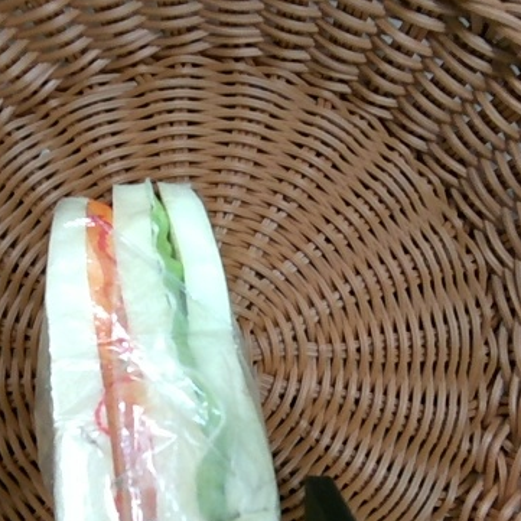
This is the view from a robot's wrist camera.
left-right and up-down from the tool axis to the sandwich at (x=153, y=435): Right: 0.005 m, up: 0.021 m
